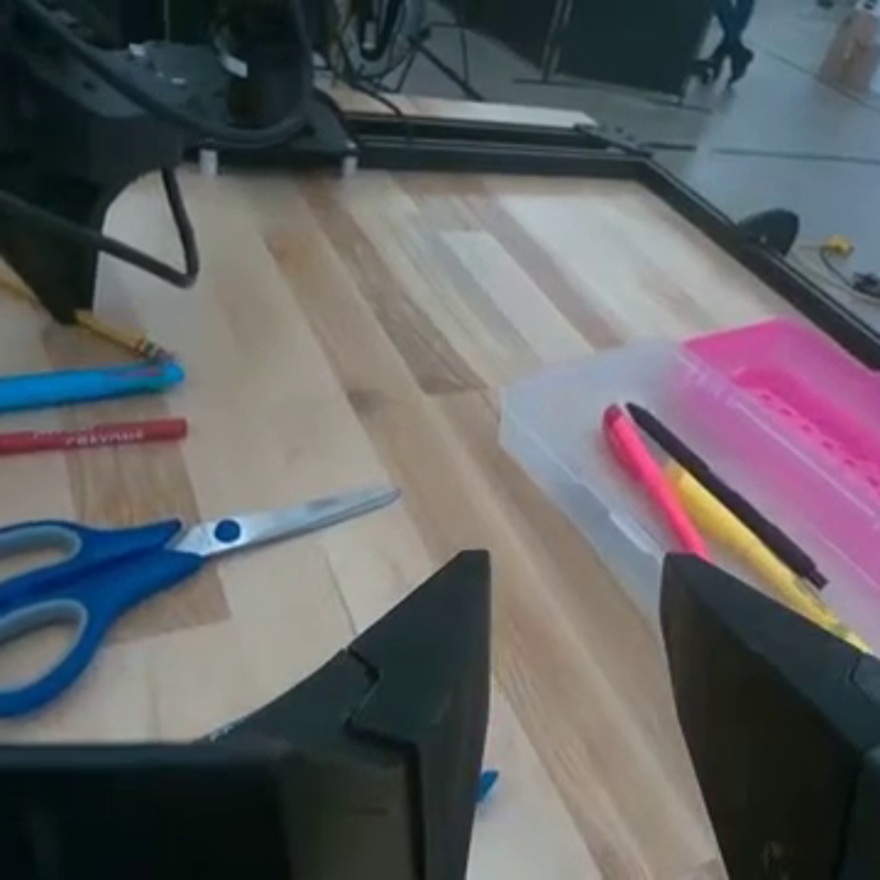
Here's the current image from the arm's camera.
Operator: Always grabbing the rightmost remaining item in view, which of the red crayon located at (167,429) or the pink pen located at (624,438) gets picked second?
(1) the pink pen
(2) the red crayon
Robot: 2
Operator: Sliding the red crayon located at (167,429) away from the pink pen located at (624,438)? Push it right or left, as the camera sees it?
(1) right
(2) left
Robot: 2
